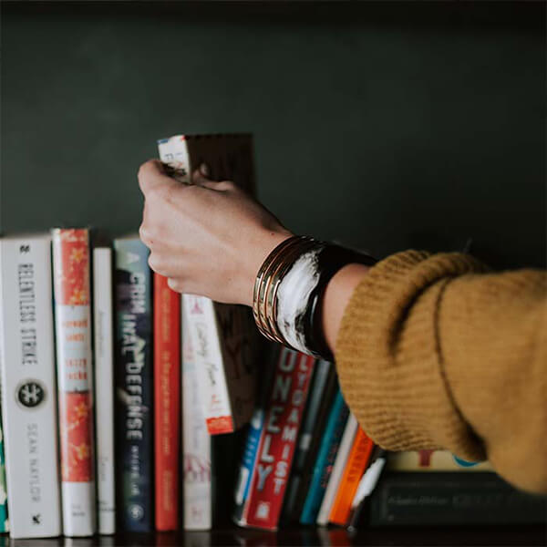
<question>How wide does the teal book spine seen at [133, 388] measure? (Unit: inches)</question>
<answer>1.1 in</answer>
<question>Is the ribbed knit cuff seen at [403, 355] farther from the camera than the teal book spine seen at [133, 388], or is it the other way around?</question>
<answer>The teal book spine</answer>
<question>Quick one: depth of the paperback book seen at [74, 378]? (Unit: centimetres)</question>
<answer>85.3 cm</answer>
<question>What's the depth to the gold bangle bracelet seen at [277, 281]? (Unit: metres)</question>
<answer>0.650 m</answer>
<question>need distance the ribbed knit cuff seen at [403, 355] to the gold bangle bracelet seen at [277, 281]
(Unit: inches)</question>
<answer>3.9 in</answer>
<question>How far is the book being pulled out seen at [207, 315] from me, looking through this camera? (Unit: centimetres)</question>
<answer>82.2 cm</answer>
